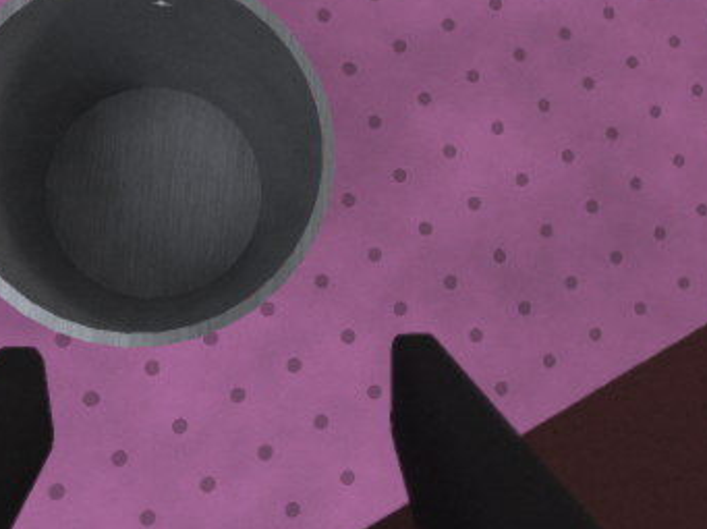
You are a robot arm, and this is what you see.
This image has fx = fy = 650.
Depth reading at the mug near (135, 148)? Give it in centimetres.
24.6
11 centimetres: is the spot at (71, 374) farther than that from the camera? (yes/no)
yes
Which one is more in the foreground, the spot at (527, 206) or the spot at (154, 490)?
spot at (154, 490)
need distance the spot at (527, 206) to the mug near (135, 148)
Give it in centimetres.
17.0
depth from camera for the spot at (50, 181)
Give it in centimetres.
23.8
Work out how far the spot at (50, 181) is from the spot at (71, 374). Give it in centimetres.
7.4
